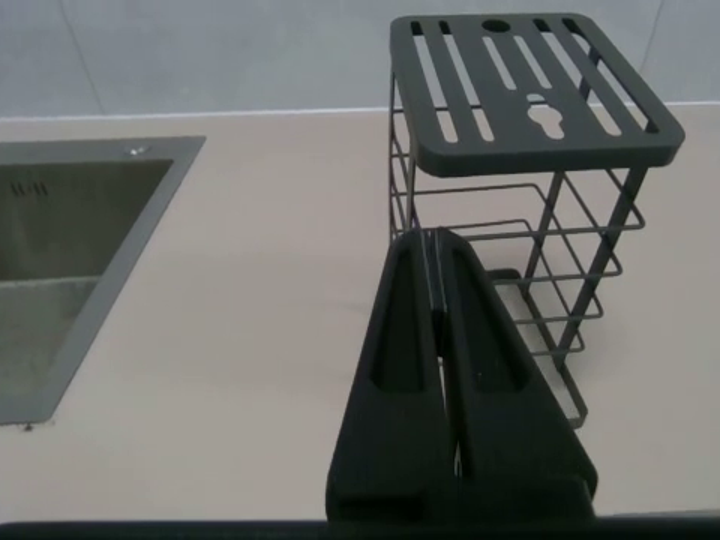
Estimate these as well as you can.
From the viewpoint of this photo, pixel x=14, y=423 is 33.0 centimeters away.
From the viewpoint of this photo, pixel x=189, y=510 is 28.2 centimeters away.
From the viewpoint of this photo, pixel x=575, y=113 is 20.3 centimeters away.
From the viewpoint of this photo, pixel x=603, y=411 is 31.2 centimeters away.
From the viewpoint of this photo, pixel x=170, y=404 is 33.6 centimeters away.
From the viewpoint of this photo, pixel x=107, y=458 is 30.9 centimeters away.
